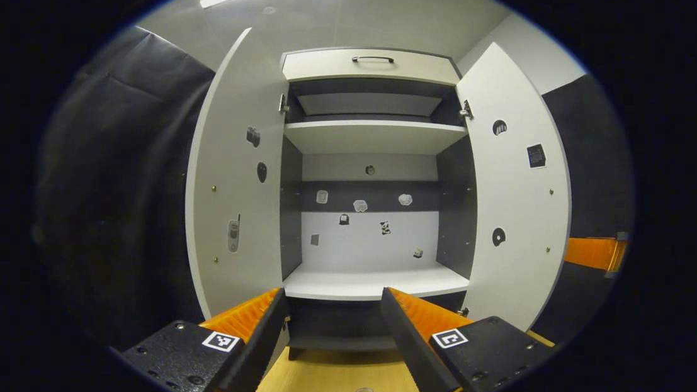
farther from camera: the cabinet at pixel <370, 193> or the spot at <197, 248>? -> the cabinet at pixel <370, 193>
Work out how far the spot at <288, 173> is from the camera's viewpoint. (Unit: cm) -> about 51.7 cm
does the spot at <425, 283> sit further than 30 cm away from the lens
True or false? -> true
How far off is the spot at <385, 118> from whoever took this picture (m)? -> about 0.694 m
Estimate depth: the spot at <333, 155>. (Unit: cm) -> about 68.3 cm
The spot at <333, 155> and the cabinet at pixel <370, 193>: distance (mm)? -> about 195 mm
